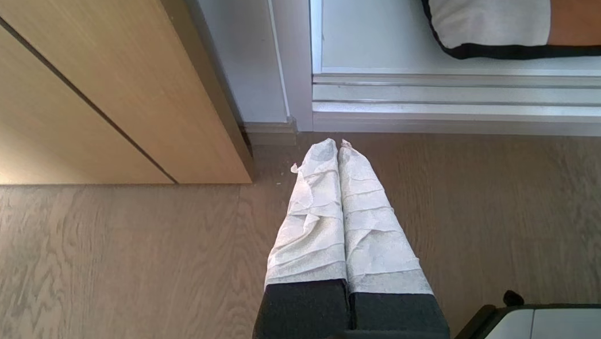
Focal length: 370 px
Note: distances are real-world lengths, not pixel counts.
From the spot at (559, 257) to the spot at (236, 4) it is 71.7cm.
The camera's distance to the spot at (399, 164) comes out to 77.7cm.
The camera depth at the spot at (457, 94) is 75.2cm.
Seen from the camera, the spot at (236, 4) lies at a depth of 46.2cm.
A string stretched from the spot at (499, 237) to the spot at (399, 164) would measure 23.5cm.
